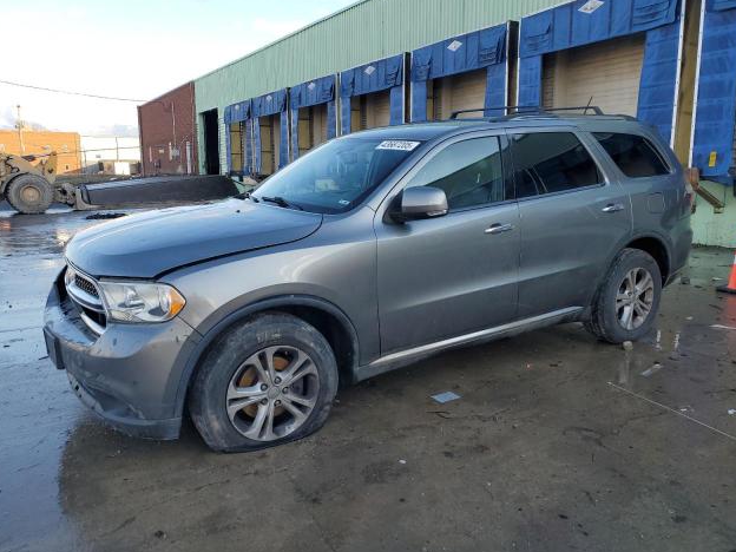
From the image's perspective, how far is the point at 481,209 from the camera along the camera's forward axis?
386 cm

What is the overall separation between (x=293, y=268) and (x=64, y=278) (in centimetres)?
169

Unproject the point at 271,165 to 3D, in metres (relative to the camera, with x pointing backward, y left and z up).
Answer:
(-26.45, 4.31, 4.95)

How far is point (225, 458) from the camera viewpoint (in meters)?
3.17

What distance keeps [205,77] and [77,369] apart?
31410 millimetres

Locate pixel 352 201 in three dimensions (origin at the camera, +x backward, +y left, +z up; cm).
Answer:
(-355, 10, 45)

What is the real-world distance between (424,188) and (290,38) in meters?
21.3

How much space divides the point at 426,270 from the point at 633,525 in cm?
171

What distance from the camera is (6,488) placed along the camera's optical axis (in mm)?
2902

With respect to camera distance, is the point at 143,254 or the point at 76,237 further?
the point at 76,237

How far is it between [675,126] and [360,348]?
336 inches

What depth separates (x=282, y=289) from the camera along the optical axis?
10.1 feet

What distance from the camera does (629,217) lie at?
461cm

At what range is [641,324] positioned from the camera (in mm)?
4995

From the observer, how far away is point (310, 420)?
3350mm

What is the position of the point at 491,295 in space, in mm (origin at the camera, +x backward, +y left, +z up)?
(-3907, -818, -129)

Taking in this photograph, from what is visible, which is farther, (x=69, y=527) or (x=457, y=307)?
(x=457, y=307)

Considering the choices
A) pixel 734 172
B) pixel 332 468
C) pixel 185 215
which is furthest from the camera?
pixel 734 172

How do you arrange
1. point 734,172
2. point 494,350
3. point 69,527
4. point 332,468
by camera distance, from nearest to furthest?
point 69,527, point 332,468, point 494,350, point 734,172

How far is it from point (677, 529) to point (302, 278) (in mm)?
2093

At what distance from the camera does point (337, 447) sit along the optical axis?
3.29 metres

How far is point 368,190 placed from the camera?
357cm

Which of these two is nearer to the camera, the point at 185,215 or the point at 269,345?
the point at 269,345
